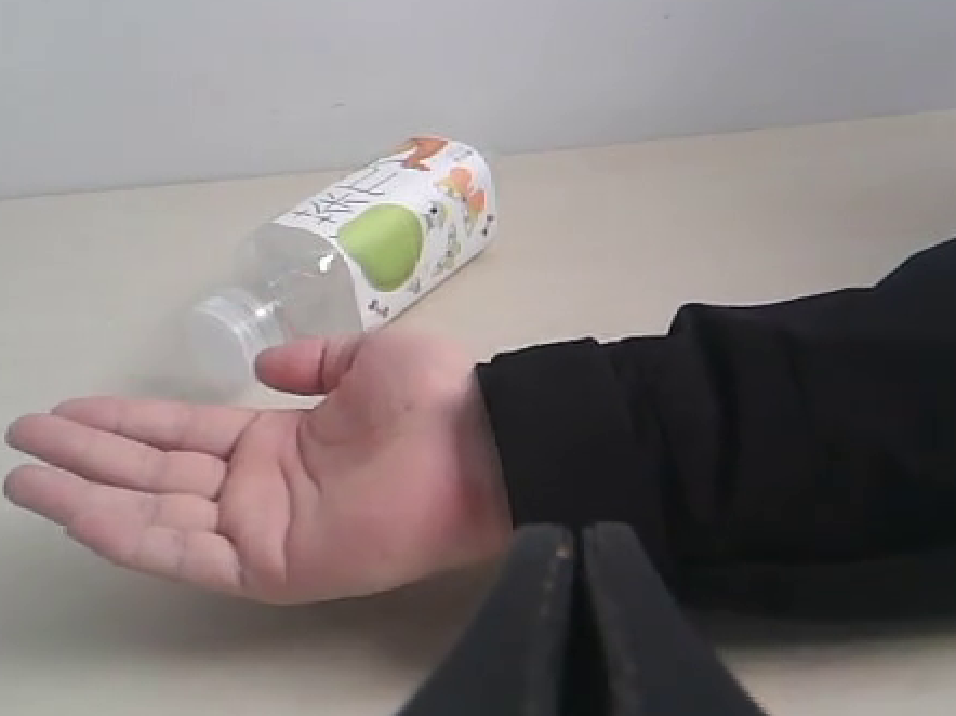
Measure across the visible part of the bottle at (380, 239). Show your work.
Actual span ≈ 17.0 cm
Edge pixels: (190, 352), (490, 175)
Span in pixels = √((490 − 190)² + (352 − 175)²) = 348 px
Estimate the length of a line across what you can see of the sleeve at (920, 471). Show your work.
Actual span ≈ 9.5 cm
Edge pixels: (875, 286), (955, 612)
Span in pixels = √((955 − 875)² + (612 − 286)²) = 336 px
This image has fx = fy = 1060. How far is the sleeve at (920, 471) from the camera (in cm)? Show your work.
Depth = focal length × actual span / span in pixels = 1060 × 9.5 / 336 = 30.0 cm
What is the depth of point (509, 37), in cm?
63.0
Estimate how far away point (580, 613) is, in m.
0.097
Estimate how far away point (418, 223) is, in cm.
50.2
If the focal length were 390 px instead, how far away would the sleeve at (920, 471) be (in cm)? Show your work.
Depth = focal length × actual span / span in pixels = 390 × 9.5 / 336 = 11.0 cm
